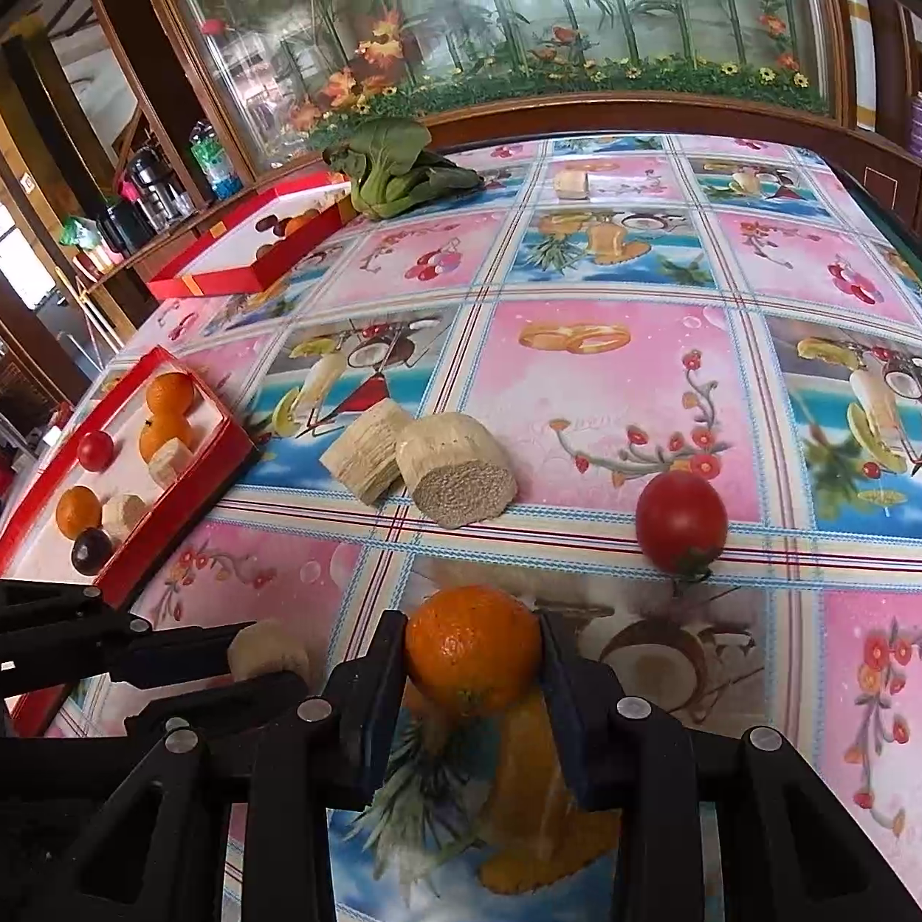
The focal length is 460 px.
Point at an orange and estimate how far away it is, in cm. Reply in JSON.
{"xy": [472, 643], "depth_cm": 9.9}
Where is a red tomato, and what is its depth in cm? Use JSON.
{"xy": [680, 520], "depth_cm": 11.8}
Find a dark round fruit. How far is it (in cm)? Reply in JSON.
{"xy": [90, 550], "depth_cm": 18.8}
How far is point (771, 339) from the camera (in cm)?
17.5
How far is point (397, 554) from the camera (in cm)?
16.4
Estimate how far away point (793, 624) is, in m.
0.11
